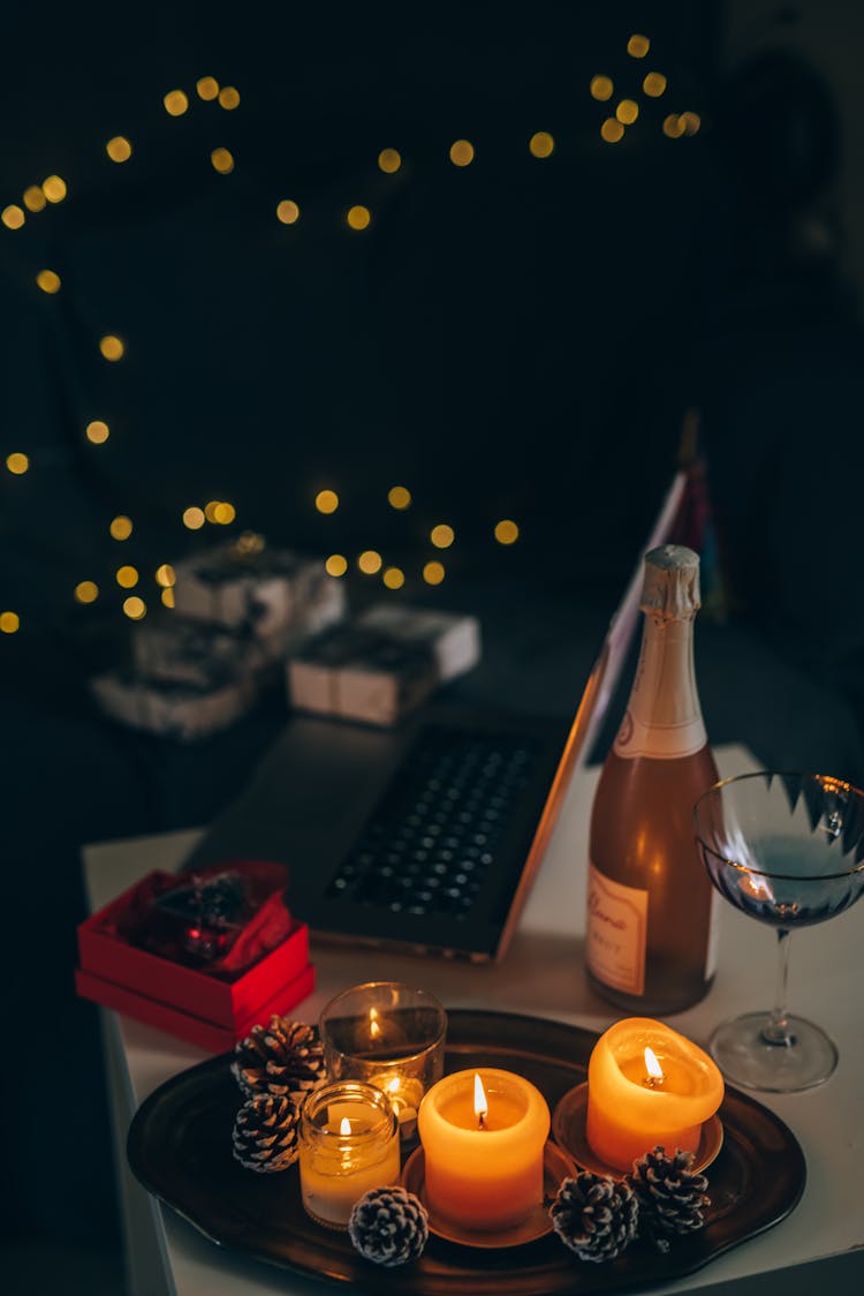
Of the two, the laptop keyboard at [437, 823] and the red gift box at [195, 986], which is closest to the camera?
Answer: the red gift box
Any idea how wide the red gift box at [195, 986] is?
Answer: 0.11 m
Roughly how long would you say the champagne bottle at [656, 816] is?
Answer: 0.29 m
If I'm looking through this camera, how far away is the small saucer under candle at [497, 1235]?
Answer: 1.14 m
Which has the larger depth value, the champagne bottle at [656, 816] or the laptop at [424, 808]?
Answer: the laptop
